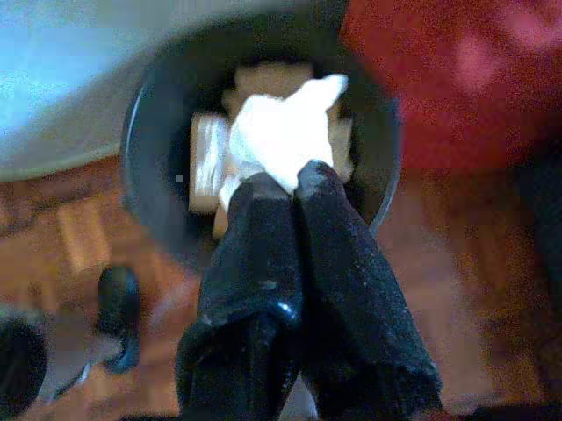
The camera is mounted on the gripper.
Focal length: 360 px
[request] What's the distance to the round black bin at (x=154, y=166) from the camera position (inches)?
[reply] Approx. 16.3 inches
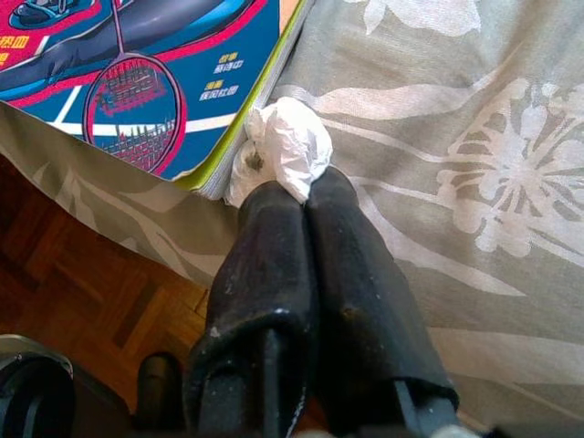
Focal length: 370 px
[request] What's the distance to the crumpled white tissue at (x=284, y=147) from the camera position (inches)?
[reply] Approx. 3.6 inches
